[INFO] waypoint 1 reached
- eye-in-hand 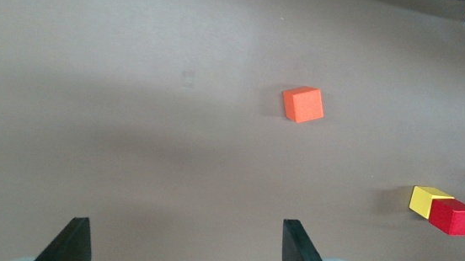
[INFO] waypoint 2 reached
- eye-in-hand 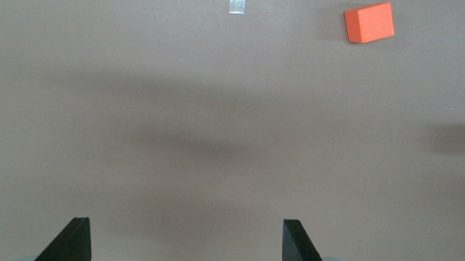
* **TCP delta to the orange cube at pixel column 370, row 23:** 249 millimetres right / 152 millimetres up / 330 millimetres forward.
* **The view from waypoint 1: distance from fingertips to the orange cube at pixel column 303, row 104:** 428 millimetres.
